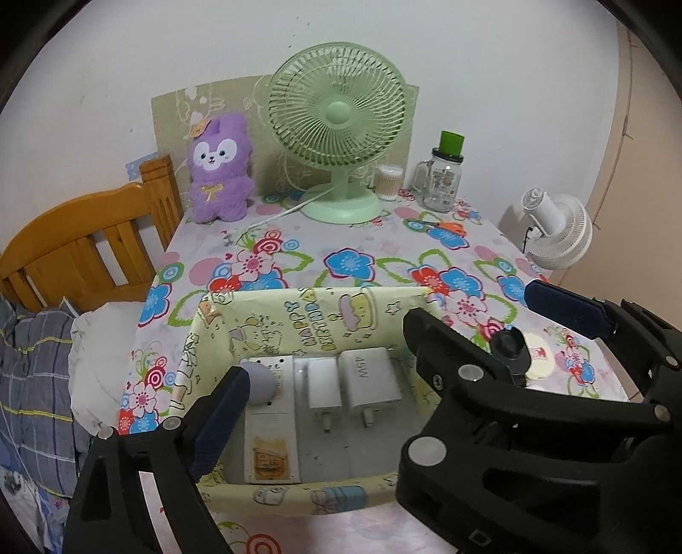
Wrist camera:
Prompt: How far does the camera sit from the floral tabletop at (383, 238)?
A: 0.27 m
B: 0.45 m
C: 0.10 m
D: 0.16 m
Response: B

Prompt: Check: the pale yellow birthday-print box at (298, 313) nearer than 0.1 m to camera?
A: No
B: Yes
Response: A

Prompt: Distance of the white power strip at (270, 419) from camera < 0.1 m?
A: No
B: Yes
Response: A

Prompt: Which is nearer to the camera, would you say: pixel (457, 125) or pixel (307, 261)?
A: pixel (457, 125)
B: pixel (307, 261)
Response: B

